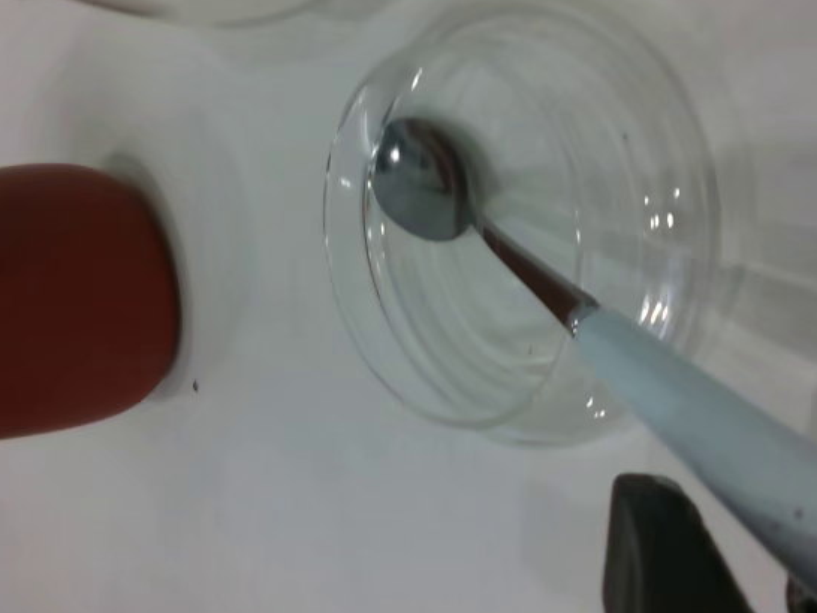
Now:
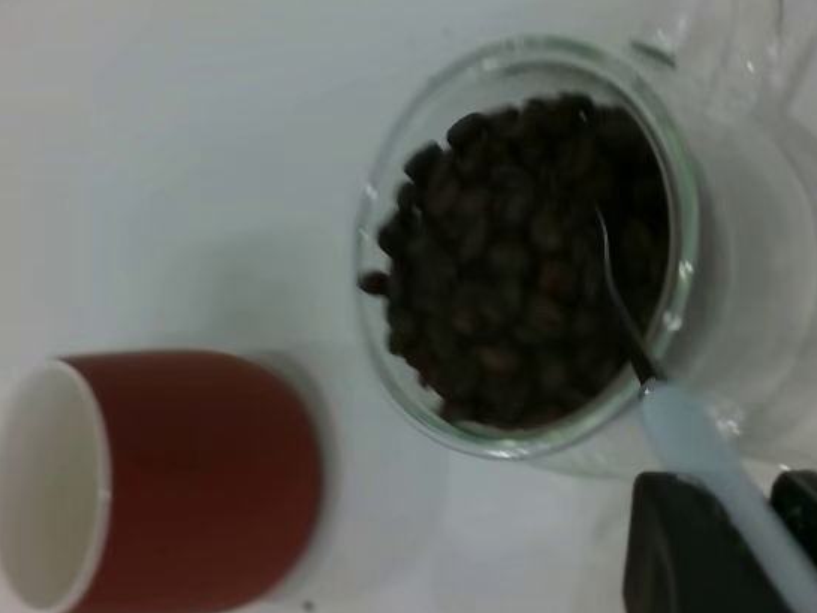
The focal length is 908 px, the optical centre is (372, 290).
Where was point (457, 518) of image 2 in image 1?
[266, 242]
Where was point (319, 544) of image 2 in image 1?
[191, 322]
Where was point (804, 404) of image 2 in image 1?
out of view
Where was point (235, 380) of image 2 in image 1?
[46, 180]
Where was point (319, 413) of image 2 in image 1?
[156, 196]
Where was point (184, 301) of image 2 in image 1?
[51, 143]
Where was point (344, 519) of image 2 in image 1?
[199, 288]
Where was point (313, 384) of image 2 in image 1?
[145, 171]
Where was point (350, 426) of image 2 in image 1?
[178, 196]
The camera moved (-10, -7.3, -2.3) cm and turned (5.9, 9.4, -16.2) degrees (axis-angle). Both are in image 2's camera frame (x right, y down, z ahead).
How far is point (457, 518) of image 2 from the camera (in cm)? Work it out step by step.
Match in image 1: (266, 242)
Lens distortion: small
With the camera's turn undone = (266, 242) rotated by (-5.9, -9.4, 16.2) degrees = (118, 285)
Parallax in x = 118 - 457 = -339 px
Pixels from centre = 118 - 372 = -254 px
Depth = (focal length * move right - pixels from centre * move ahead) / parallax = (908 * (-10) - (-254) * (-2.3)) / (-339) = (-9080 - 584.2) / (-339) = -9664.2 / (-339) = 28.5 cm
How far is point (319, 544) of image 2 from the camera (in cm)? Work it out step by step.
Match in image 1: (191, 322)
Lens distortion: small
With the camera's turn undone = (191, 322) rotated by (-5.9, -9.4, 16.2) degrees = (14, 342)
Parallax in x = 14 - 319 = -305 px
Pixels from centre = 14 - 372 = -358 px
Depth = (focal length * move right - pixels from centre * move ahead) / parallax = (908 * (-10) - (-358) * (-2.3)) / (-305) = (-9080 - 823.4) / (-305) = -9903.4 / (-305) = 32.5 cm
